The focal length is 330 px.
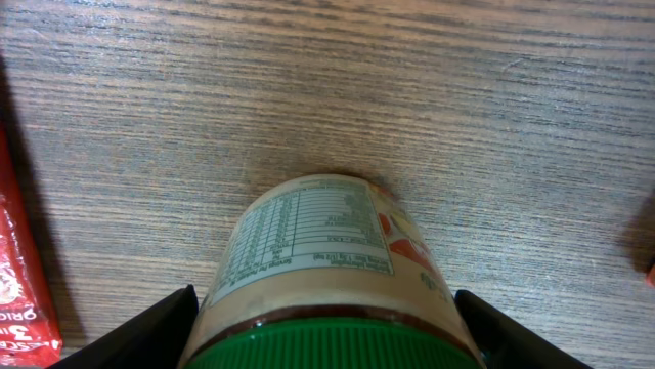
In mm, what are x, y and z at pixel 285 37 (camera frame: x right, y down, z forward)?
(-11, -41, 92)

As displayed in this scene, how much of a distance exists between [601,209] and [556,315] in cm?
5.1

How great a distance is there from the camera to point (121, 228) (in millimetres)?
118

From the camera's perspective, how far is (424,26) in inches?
3.60

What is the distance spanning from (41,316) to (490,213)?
0.172 m

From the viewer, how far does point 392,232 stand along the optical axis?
0.265 ft

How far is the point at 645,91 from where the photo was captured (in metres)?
0.100

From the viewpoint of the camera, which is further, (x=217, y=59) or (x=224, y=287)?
(x=217, y=59)

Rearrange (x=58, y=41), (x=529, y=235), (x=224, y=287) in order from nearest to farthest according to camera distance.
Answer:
(x=224, y=287)
(x=58, y=41)
(x=529, y=235)

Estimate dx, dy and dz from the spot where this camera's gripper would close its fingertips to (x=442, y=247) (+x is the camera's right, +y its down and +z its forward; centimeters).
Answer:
(4.4, -1.1, 2.8)

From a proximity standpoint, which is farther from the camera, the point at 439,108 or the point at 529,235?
the point at 529,235

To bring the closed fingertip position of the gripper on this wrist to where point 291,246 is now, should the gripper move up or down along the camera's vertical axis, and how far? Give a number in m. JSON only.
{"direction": "up", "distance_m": 0.021}

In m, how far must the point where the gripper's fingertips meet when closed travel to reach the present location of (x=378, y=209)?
0.032

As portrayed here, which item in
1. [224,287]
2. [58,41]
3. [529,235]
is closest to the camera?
[224,287]

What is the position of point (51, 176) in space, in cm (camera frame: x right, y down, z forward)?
(-9.1, -0.2, 11.0)

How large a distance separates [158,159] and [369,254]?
7.7 centimetres

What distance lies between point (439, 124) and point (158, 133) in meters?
0.088

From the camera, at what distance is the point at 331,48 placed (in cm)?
9.4

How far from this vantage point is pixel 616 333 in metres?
0.144

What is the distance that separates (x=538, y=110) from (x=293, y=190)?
79 millimetres

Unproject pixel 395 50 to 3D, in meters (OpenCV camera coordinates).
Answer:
(0.020, -0.038, 0.094)

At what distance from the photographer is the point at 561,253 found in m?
0.125

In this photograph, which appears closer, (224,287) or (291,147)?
(224,287)

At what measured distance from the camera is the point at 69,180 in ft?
0.362

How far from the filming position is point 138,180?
0.111 metres

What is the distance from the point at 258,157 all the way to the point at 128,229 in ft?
0.184

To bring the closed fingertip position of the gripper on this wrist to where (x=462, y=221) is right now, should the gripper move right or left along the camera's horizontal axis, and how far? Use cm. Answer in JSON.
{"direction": "right", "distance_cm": 5.0}
